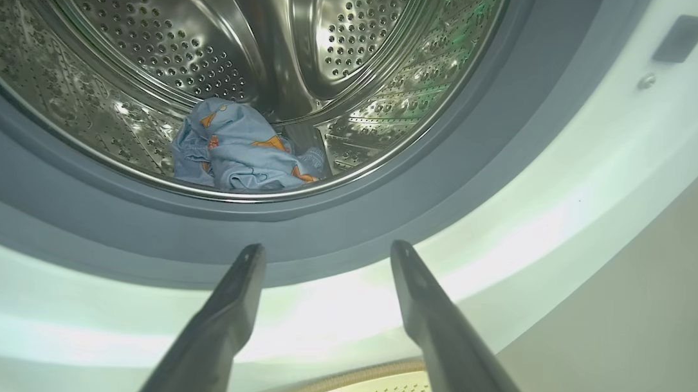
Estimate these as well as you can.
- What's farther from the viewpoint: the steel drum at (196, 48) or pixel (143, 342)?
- The steel drum at (196, 48).
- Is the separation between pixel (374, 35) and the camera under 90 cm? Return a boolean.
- True
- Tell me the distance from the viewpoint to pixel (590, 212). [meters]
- 0.197 m.
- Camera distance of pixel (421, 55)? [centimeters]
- 41.9 cm.
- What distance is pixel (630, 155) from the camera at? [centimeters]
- 17.6 cm.
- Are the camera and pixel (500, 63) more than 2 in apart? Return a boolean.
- True
